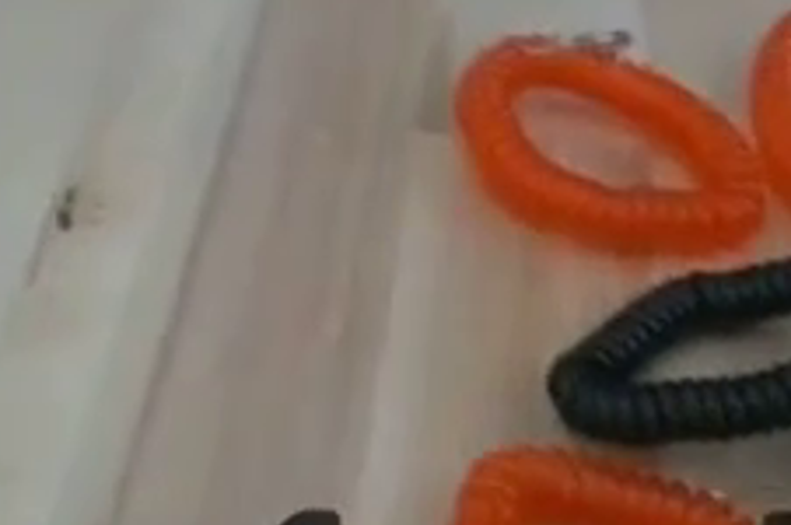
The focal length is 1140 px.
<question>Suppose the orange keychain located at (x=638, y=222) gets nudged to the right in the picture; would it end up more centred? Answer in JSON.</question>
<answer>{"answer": "no"}</answer>
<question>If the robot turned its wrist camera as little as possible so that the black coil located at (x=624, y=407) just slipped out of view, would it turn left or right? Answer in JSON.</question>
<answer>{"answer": "left"}</answer>
